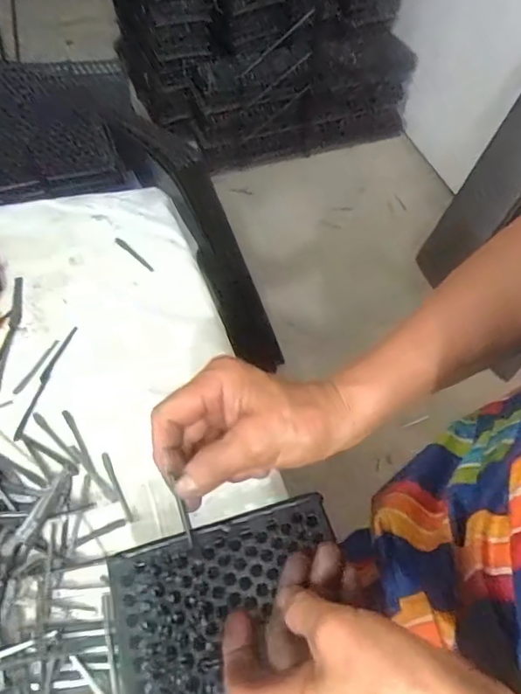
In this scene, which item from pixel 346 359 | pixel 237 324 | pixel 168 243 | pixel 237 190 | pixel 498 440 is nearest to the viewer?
pixel 498 440

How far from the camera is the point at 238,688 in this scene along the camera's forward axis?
0.899 ft

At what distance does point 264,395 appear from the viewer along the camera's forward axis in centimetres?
30.1

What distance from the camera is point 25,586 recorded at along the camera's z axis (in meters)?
0.394

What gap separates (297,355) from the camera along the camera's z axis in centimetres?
124.3

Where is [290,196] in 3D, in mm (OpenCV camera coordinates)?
(87, -434, 1532)

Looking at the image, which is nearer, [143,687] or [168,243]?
[143,687]

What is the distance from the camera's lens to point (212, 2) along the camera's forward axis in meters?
1.455

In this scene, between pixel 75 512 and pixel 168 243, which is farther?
pixel 168 243

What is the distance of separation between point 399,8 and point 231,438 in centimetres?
165.6

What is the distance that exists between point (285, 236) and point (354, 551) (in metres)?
1.030

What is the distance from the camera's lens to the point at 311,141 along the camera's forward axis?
5.308 ft

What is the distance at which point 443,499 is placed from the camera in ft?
1.406

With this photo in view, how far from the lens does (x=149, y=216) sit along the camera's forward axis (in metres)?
0.638

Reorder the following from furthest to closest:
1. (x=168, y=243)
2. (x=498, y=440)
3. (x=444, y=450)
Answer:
1. (x=168, y=243)
2. (x=444, y=450)
3. (x=498, y=440)

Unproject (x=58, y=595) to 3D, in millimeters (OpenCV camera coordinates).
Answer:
(-149, 184, 394)

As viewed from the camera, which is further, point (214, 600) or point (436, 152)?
point (436, 152)

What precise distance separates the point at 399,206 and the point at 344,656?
56.94 inches

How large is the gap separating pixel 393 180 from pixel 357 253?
0.981 ft

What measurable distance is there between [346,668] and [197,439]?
14.7 centimetres

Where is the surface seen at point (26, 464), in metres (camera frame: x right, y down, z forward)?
(-0.200, 0.101, 0.457)

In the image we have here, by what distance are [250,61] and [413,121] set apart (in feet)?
1.809

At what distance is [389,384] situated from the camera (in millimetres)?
320
